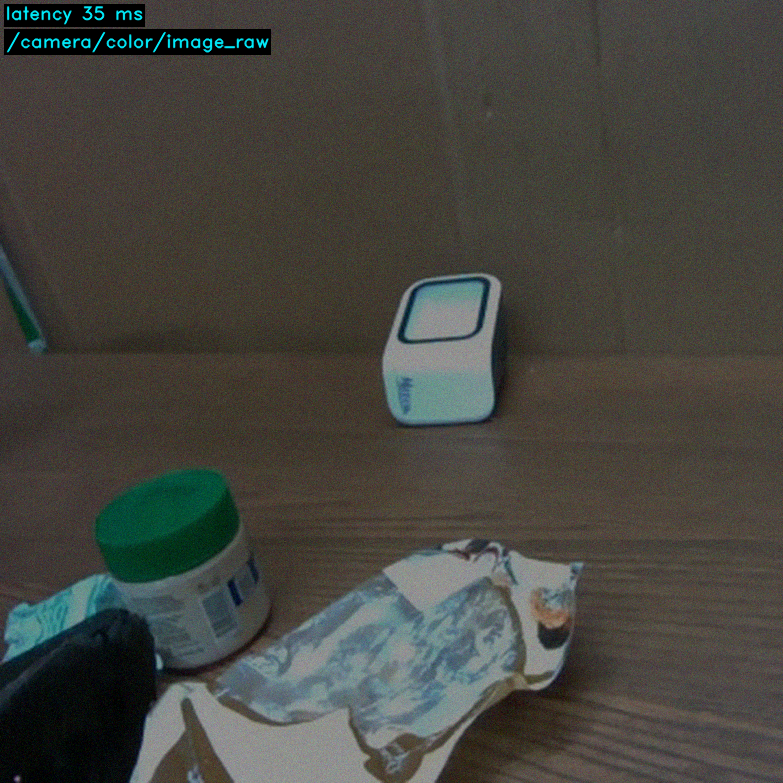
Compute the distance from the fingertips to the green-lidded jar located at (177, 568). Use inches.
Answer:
The fingertips are 11.2 inches from the green-lidded jar located at (177, 568).
